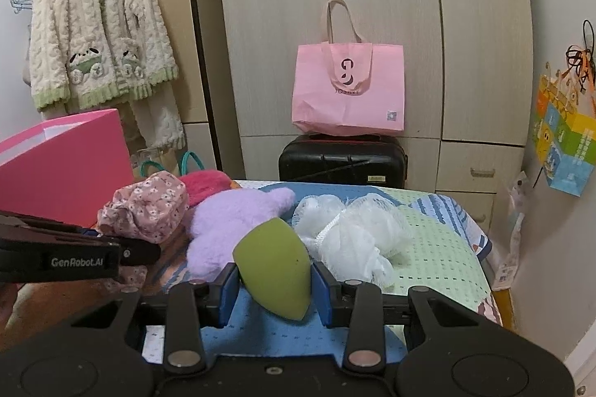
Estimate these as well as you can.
Question: If a robot cleared objects in order of distance from the camera, nearest first, would the lilac plush toy be cleared before the green teardrop sponge?
Answer: no

Question: If the camera's view of one object were obstructed by the other after lining them up, which would be getting obstructed, the green teardrop sponge or the lilac plush toy?
Answer: the lilac plush toy

